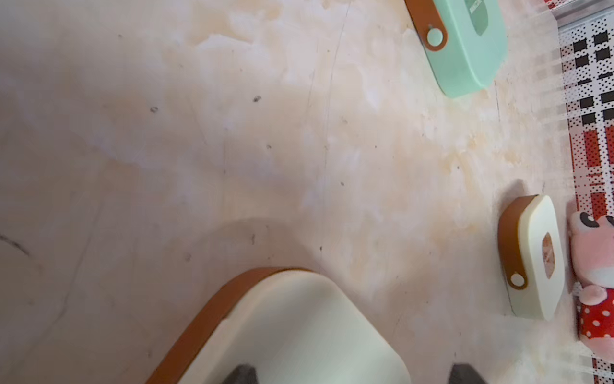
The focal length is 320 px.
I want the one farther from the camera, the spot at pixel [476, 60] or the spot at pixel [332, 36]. spot at pixel [476, 60]
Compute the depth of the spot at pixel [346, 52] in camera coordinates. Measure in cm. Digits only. 18.1
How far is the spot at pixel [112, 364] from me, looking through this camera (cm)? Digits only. 10.3
